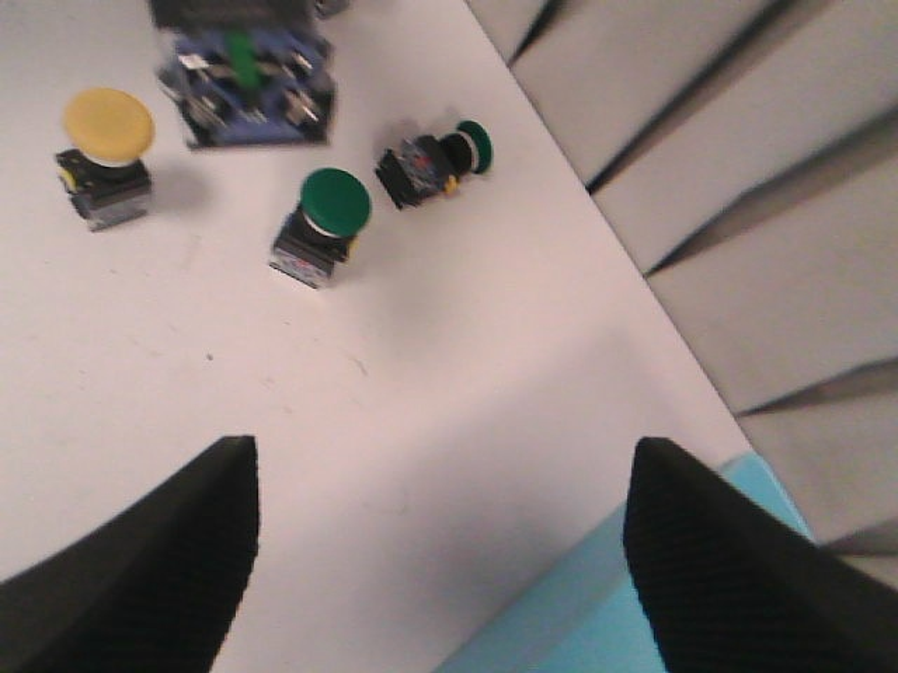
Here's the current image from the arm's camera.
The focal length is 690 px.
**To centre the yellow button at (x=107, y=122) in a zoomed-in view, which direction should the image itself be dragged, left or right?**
right

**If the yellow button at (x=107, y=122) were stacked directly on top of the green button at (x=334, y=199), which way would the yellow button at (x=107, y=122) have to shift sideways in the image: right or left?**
right

